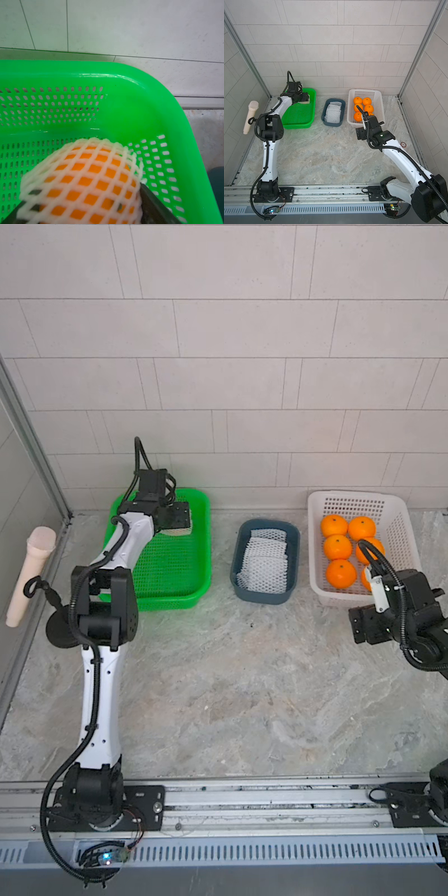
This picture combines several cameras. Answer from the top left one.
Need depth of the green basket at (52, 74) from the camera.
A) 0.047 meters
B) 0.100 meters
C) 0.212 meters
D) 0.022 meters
B
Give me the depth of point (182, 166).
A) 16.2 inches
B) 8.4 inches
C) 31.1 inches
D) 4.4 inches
D
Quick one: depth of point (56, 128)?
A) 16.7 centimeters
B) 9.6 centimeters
A
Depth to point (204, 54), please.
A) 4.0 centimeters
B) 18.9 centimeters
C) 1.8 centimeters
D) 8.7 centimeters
B
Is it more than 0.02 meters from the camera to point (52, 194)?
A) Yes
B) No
A
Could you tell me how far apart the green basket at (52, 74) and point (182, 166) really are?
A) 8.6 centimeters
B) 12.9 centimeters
B
